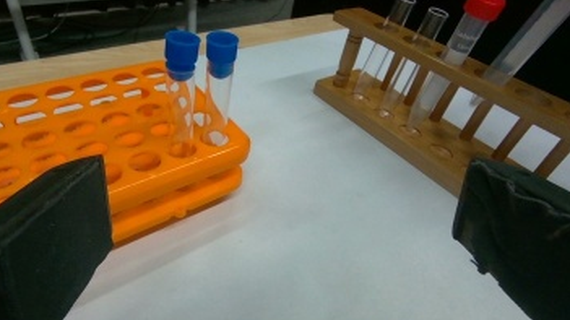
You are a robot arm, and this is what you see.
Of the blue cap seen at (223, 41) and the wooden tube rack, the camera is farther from the wooden tube rack.
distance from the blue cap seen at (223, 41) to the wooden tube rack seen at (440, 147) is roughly 9 inches
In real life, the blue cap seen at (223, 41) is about 1 inch long.
